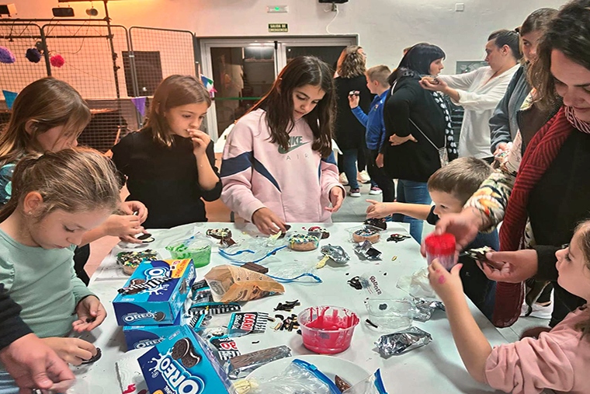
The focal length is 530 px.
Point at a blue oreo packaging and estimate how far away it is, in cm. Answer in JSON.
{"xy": [154, 293], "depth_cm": 108.5}
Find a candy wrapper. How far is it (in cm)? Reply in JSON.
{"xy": [240, 284], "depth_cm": 124.2}
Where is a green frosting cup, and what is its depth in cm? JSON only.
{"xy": [192, 251], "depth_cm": 144.9}
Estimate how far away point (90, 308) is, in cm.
116.8
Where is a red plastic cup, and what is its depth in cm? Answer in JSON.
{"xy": [327, 329], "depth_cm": 112.8}
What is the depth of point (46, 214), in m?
1.10
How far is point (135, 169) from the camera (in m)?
1.94
